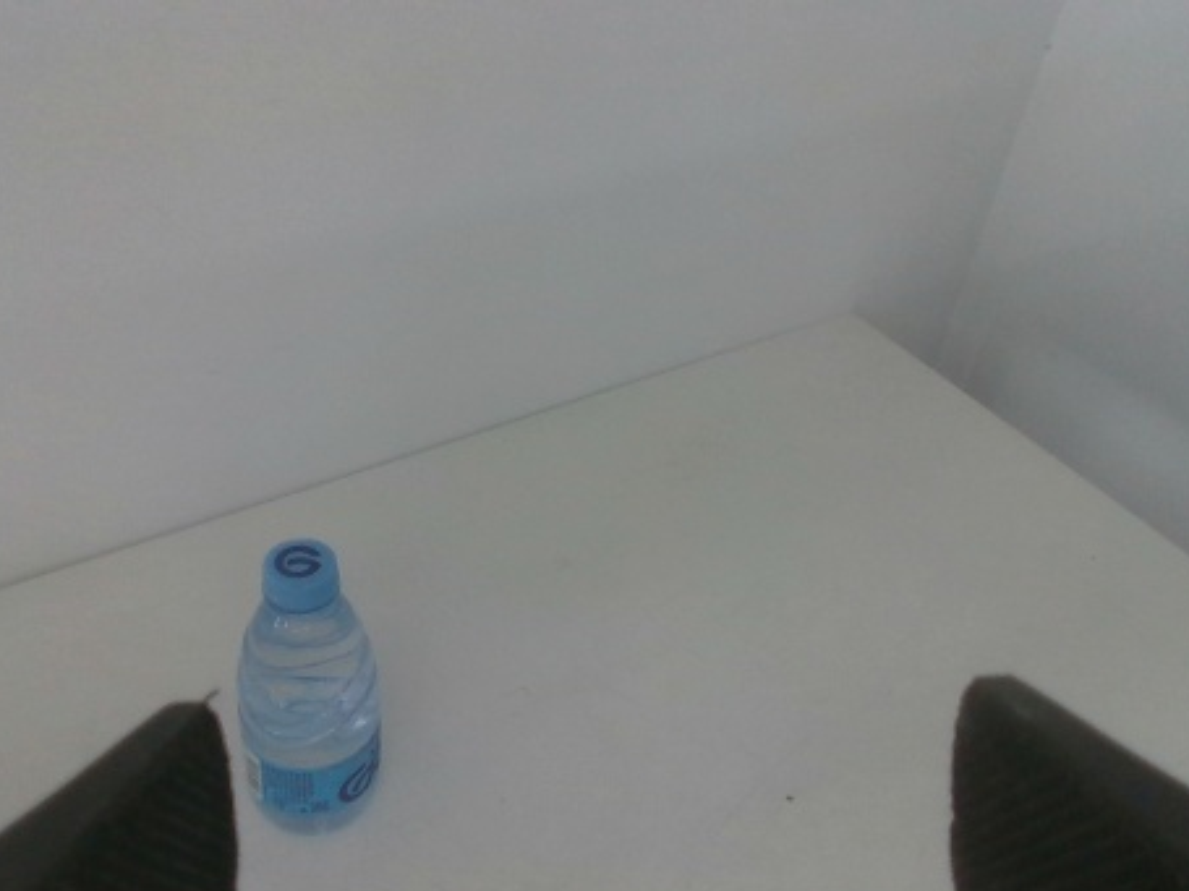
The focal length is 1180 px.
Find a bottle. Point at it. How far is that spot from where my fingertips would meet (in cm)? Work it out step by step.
Where the fingertips would meet: pixel (595, 779), depth ≈ 11.9 cm
Bottle: pixel (309, 706), depth ≈ 52.9 cm
Forward = object depth - fingertip depth = 52.9 - 11.9 = 41.0 cm
Right of the fingertips ≈ -11.4 cm
Down from the fingertips ≈ 7.4 cm
Distance = √(forward² + right² + down²) = √(41.0² + (-11.4)² + 7.4²) = 43.2 cm
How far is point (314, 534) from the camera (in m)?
0.75
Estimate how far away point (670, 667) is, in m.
0.68
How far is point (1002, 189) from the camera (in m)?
0.99
